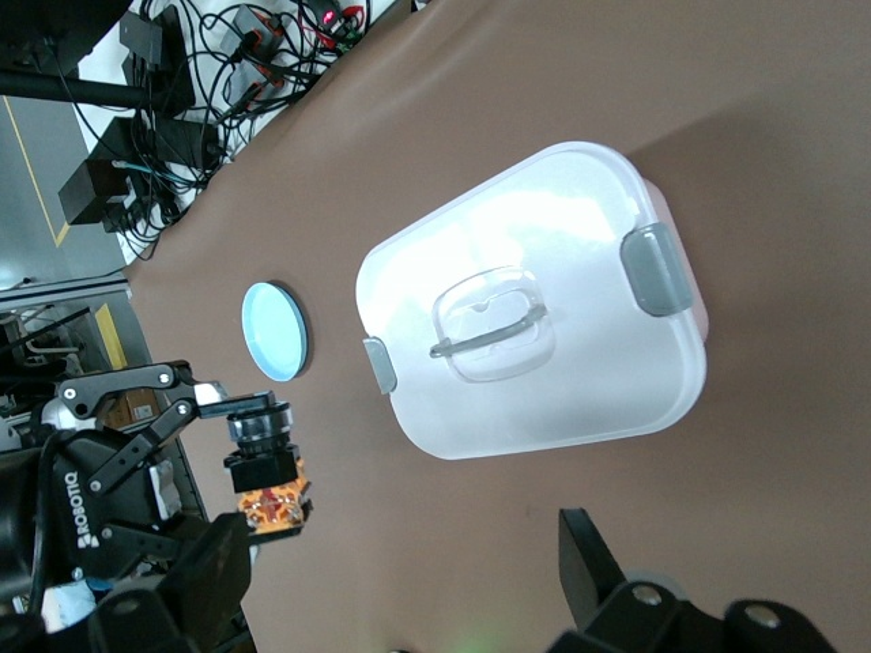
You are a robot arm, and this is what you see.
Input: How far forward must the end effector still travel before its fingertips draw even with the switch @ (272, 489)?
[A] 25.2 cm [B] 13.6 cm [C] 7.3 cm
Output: B
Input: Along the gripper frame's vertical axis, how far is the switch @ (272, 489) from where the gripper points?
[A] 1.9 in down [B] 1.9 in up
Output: A
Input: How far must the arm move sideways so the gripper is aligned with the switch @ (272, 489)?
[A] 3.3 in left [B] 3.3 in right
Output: A
